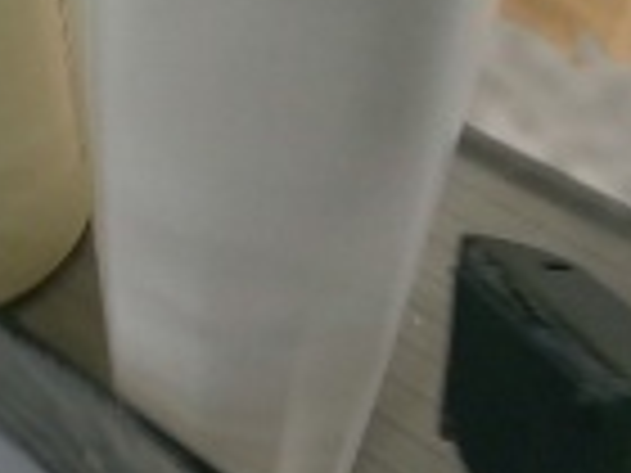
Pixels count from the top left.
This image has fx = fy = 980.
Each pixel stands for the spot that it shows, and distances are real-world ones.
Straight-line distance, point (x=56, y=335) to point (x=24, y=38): 9 centimeters.
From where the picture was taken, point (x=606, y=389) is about 8 centimeters away.
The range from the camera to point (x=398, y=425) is 24 centimeters.
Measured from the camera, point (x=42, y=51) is 18 centimeters away.
